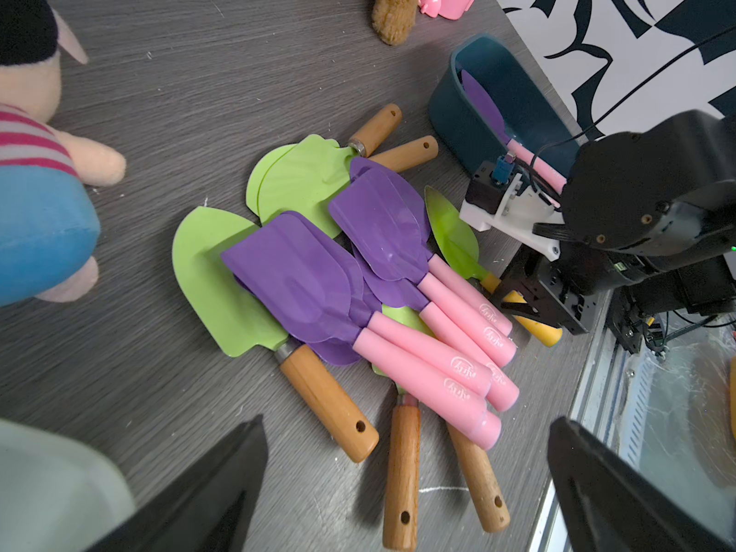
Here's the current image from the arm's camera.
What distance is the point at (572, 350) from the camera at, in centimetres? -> 36.7
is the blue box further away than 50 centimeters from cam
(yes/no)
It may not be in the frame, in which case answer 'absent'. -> no
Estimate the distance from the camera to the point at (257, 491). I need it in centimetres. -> 10.3
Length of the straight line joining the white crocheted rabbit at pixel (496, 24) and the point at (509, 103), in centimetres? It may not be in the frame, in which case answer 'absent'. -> absent
